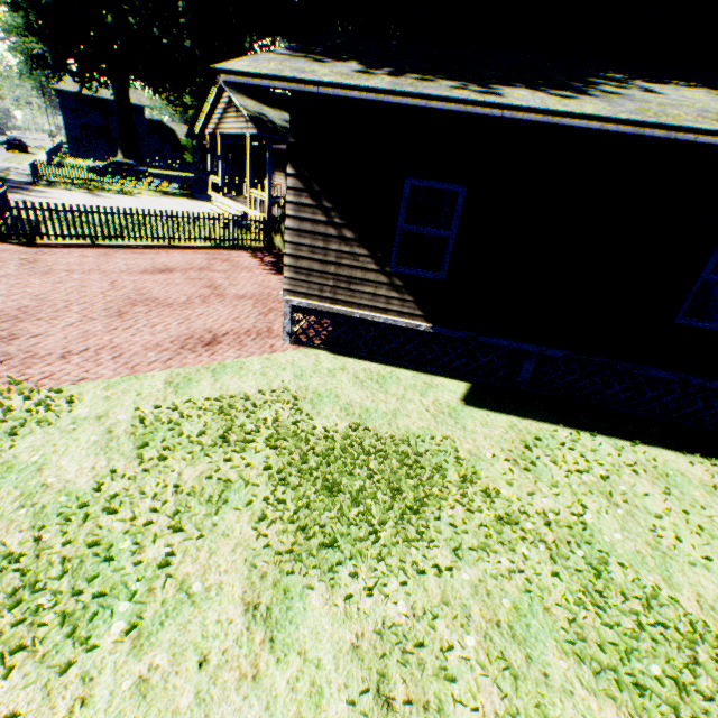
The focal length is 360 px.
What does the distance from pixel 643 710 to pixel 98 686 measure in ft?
13.8

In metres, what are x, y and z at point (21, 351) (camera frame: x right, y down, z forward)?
(-5.82, -0.13, 6.20)

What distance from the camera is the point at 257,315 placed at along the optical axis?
356 inches

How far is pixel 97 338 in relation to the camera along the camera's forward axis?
696 centimetres

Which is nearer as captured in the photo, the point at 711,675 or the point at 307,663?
the point at 307,663

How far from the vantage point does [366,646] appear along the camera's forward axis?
303 cm

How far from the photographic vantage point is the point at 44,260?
34.6 ft

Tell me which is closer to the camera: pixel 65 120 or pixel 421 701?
pixel 421 701

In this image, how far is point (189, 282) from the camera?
34.8ft

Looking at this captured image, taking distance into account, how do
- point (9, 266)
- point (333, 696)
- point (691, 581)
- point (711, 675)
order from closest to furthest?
point (333, 696), point (711, 675), point (691, 581), point (9, 266)

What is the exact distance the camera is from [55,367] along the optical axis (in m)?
5.93

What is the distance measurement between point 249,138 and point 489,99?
16179mm

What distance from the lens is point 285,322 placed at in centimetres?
777

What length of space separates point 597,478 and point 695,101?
575cm

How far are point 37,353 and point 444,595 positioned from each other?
7.34 m

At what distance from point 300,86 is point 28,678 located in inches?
254

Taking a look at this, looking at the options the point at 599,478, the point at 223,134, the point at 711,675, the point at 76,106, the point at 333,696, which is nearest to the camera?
the point at 333,696

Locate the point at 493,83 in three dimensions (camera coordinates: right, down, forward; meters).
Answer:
(1.96, -4.03, 5.26)

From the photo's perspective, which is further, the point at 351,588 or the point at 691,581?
the point at 691,581

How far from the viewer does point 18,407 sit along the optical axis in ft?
16.3

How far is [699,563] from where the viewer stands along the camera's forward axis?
4.23 meters

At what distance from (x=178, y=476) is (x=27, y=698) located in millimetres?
2065

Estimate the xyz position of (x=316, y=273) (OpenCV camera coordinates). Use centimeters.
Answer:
(-83, -169, 706)
